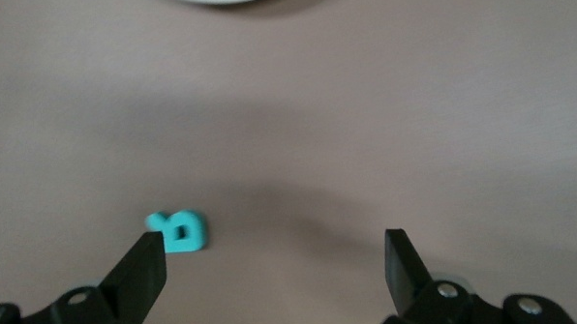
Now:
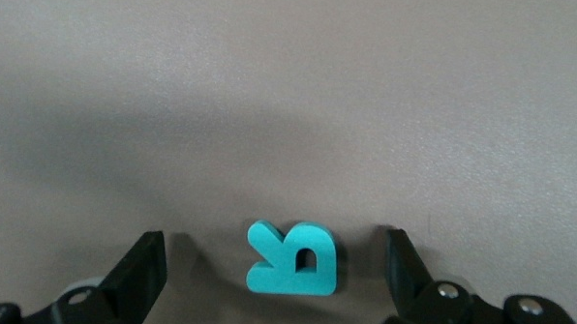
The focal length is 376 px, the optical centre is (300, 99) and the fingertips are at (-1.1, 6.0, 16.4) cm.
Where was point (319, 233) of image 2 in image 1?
[189, 215]
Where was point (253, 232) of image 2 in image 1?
[148, 220]
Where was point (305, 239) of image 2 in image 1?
[180, 219]
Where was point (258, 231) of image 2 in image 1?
[152, 218]
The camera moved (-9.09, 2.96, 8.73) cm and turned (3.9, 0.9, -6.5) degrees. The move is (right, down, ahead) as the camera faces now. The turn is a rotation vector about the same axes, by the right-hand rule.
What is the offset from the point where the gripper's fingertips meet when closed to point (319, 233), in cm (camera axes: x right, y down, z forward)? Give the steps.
Match in image 1: (189, 215)
Lens distortion: small
Without the rotation = (189, 215) rotated by (-3.9, -0.9, 6.5) degrees = (166, 230)
Shift in x = 166 - 319 = -153 px
Pixels from centre = 166 - 300 = -134 px
Depth = (focal length * move right - pixels from centre * move ahead) / shift = (376 * (-9.09) - (-134) * 8.73) / (-153) = (-3417.84 - (-1169.82)) / (-153) = -2248.02 / (-153) = 14.7 cm
Right of the camera = (x - centre x) * depth / focal length = (319 - 300) * 14.7 / 376 = 0.7 cm
Down from the camera = (y - centre y) * depth / focal length = (233 - 99) * 14.7 / 376 = 5.2 cm
Offset = (right, down, depth) - fingertips = (0.7, 5.2, 14.7) - (-1.1, 6.0, 16.4) = (1.8, -0.8, -1.7) cm
Between the fingers? yes
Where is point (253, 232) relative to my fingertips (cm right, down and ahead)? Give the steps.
Match in image 1: (148, 220)
Lens distortion: small
Without the rotation = (148, 220) rotated by (-3.9, -0.9, 6.5) degrees = (123, 231)
Shift in x = 123 - 253 = -130 px
Pixels from centre = 123 - 300 = -177 px
Depth = (focal length * move right - pixels from centre * move ahead) / shift = (376 * (-9.09) - (-177) * 8.73) / (-130) = (-3417.84 - (-1545.21)) / (-130) = -1872.63 / (-130) = 14.4 cm
Right of the camera = (x - centre x) * depth / focal length = (253 - 300) * 14.4 / 376 = -1.8 cm
Down from the camera = (y - centre y) * depth / focal length = (232 - 99) * 14.4 / 376 = 5.1 cm
Offset = (right, down, depth) - fingertips = (-1.8, 5.1, 14.4) - (-1.1, 6.0, 16.4) = (-0.7, -0.9, -2.0) cm
Between the fingers? maybe
